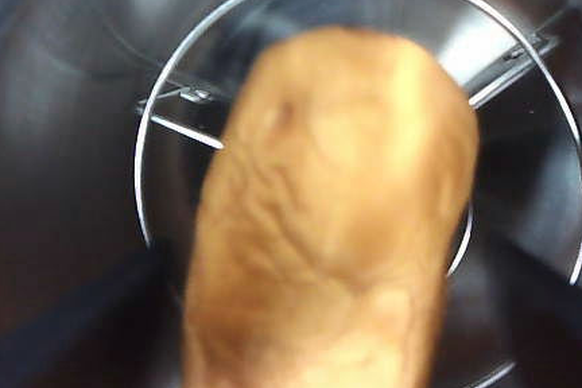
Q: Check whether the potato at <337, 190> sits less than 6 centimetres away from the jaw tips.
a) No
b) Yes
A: b
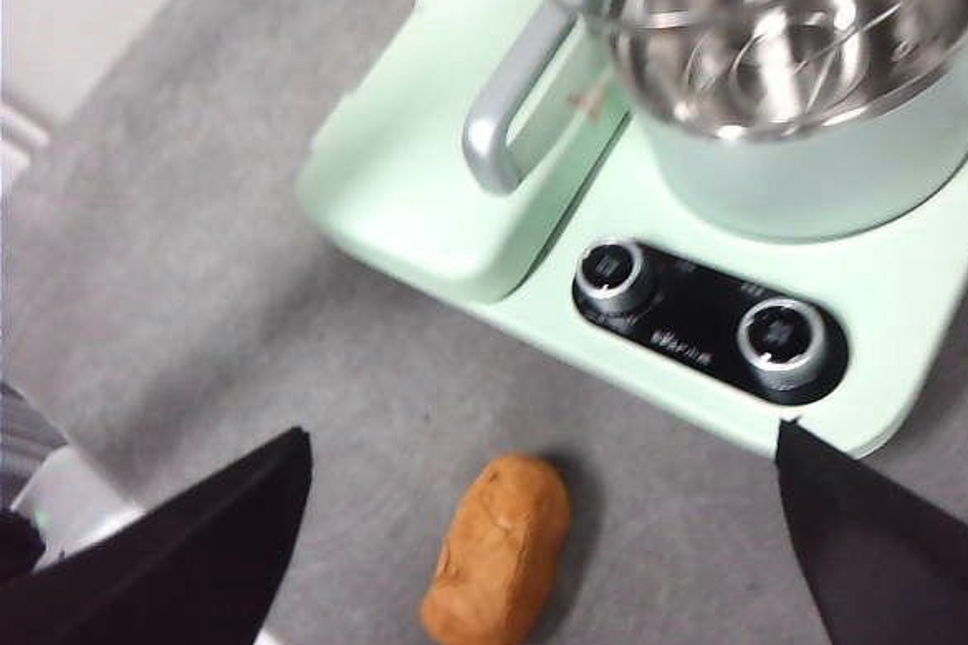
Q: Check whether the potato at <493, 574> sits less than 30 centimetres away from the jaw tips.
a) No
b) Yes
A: b
